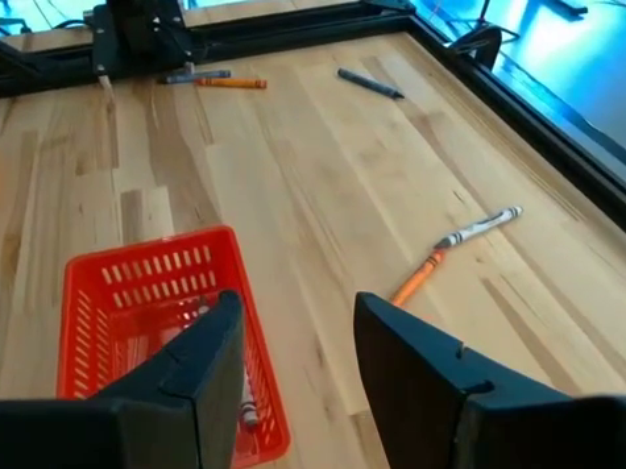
1. Between the grey-white crayon @ x=510, y=212 and the red basket @ x=135, y=285, which sits closer to the tool tip?
red basket
